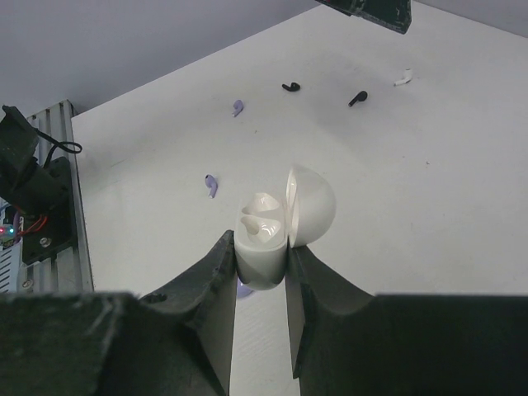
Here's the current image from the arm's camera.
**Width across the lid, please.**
Approximately 1.9 cm.

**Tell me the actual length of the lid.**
Approximately 2.8 cm.

